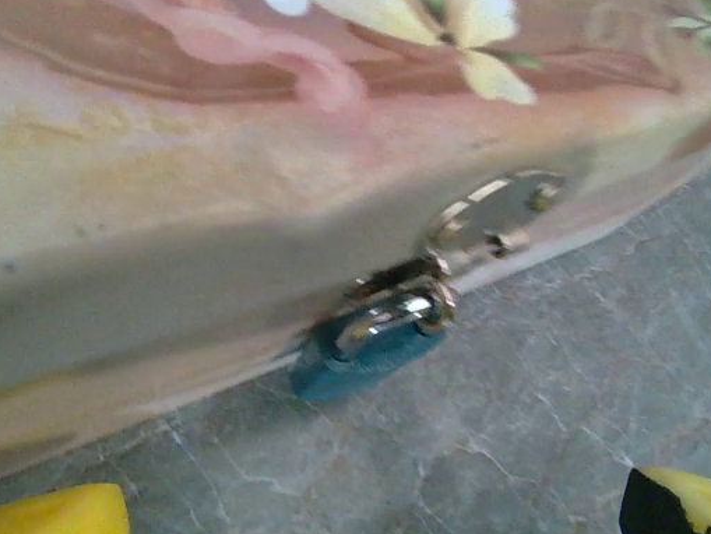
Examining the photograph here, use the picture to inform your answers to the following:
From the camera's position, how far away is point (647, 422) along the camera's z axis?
0.515 feet

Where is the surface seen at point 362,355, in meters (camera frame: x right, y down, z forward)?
(0.001, 0.016, 0.095)

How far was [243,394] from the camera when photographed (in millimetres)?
122

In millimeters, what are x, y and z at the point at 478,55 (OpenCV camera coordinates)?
(14, -24, 64)

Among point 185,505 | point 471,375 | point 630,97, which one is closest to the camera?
point 630,97

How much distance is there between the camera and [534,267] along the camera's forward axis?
0.548ft

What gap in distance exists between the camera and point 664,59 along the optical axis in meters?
0.077

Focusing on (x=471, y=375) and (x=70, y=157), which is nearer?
(x=70, y=157)

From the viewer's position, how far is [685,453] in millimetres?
157

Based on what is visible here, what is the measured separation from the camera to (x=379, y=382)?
0.441 feet

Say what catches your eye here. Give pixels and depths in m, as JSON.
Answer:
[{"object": "padlock", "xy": [366, 350], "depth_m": 0.093}]

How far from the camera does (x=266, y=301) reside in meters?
0.061

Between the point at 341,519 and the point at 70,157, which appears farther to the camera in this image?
the point at 341,519

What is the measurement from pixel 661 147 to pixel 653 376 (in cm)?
11.0

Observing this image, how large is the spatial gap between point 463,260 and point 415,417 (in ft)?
0.235

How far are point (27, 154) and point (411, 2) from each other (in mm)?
44

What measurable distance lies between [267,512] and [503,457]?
0.201ft

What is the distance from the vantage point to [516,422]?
142mm
